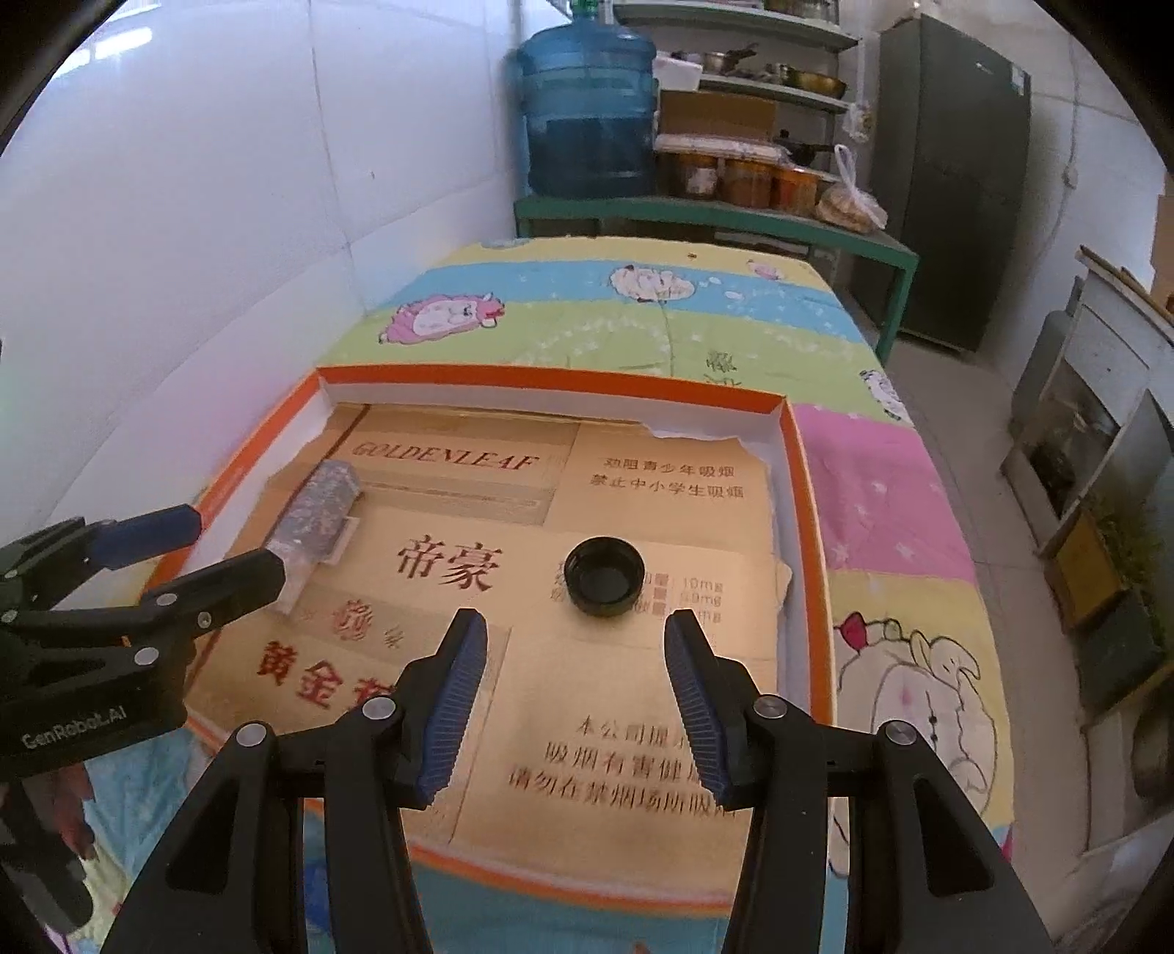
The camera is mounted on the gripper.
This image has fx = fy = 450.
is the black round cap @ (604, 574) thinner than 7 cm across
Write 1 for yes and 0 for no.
1
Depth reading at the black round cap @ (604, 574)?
17.4 cm
